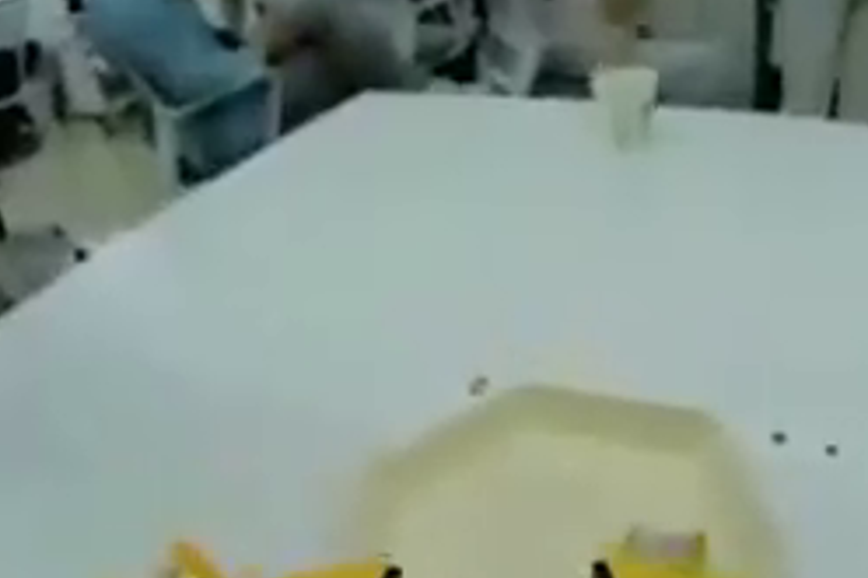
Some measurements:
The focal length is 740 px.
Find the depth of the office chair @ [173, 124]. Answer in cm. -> 175 cm
